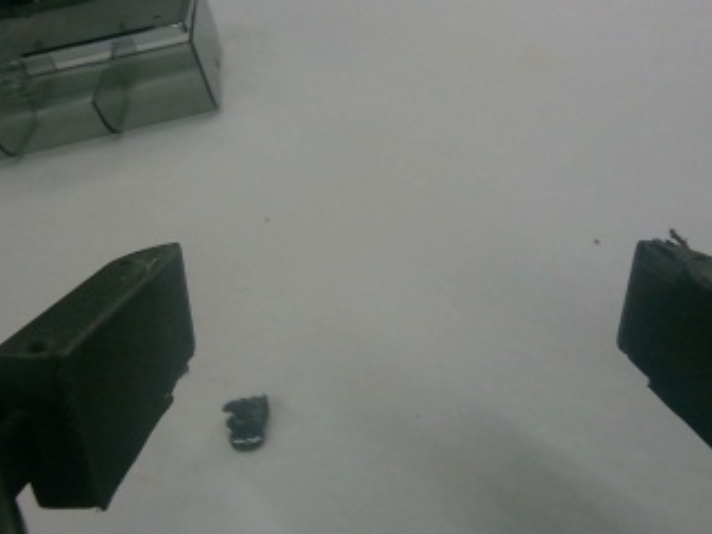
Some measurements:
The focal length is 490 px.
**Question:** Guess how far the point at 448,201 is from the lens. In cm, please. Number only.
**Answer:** 20.1

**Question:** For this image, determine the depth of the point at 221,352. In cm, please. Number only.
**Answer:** 16.6

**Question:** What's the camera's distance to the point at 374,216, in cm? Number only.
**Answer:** 20.2

